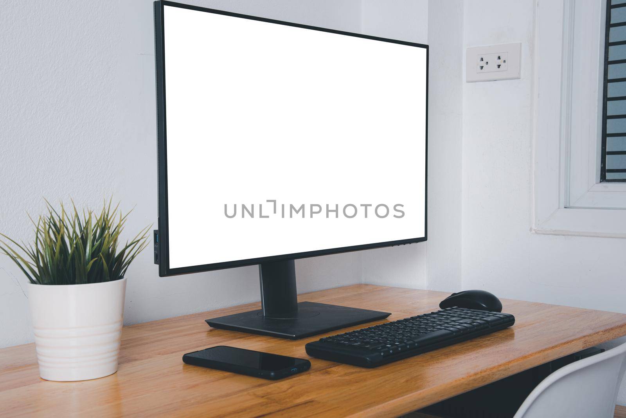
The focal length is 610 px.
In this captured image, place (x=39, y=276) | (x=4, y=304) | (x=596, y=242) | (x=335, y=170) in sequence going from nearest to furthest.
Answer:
(x=39, y=276) < (x=4, y=304) < (x=335, y=170) < (x=596, y=242)

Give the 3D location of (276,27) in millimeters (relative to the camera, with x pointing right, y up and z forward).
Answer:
(-62, 313, 1049)

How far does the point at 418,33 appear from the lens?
62.1 inches

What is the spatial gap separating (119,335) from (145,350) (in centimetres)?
14

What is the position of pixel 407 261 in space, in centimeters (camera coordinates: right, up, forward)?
(25, -14, 161)

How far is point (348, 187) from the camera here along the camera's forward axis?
1.19m

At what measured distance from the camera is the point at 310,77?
1.11 m

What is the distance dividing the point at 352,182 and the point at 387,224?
0.14m

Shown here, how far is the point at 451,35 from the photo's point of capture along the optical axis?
162 centimetres

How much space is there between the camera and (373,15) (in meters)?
1.68

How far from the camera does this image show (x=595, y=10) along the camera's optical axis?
1.46 metres

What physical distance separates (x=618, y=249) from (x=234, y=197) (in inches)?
37.5

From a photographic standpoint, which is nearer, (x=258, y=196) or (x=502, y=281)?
(x=258, y=196)

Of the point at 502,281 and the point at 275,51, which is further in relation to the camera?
the point at 502,281

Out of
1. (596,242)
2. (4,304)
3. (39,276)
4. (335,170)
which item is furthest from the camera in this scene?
(596,242)

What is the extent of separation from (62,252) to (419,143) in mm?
818

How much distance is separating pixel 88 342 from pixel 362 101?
0.70 metres

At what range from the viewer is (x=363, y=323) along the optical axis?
3.71 feet

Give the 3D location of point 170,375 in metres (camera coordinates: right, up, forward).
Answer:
(-0.19, -0.22, 0.81)

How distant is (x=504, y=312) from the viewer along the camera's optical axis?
4.07 ft

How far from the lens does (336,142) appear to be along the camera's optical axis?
3.83ft

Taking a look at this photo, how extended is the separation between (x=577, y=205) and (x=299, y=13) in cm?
83

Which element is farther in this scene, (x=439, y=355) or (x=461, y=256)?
(x=461, y=256)
